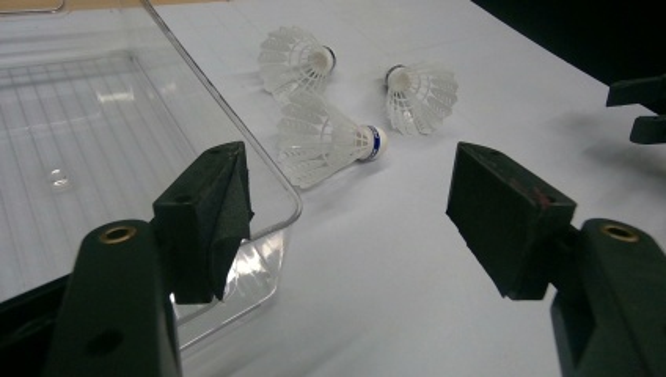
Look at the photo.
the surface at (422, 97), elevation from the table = 18 millimetres
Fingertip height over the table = 104 millimetres
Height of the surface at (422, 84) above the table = 29 millimetres
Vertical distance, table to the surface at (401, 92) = 18 millimetres
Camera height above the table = 180 millimetres
